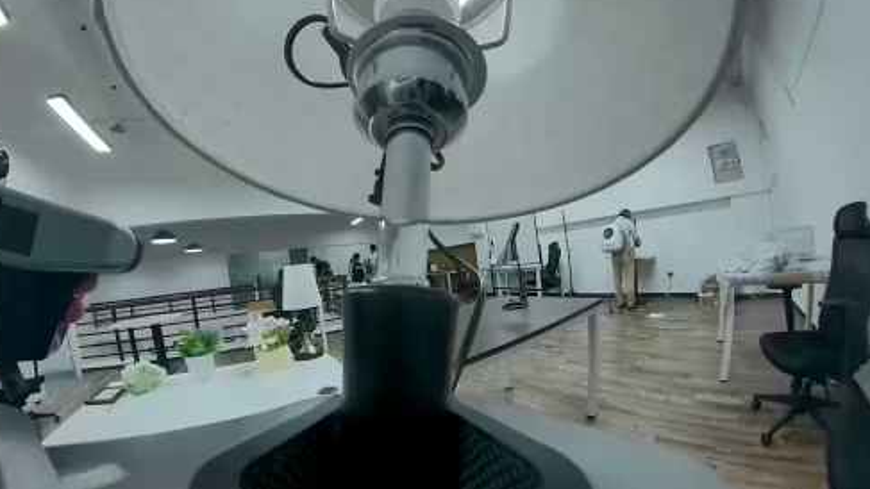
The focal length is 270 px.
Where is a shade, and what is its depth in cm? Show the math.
Pixel: (301, 290)
Endpoints: (301, 265), (301, 309)
Size in pixels = 309 - 265 = 44 px
True size ≈ 16.9 cm
Depth = focal length × true size / size in pixels = 270 × 16.9 / 44 = 103.7 cm
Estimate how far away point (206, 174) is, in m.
3.49
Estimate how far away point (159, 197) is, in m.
3.17
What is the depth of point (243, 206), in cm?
378.9
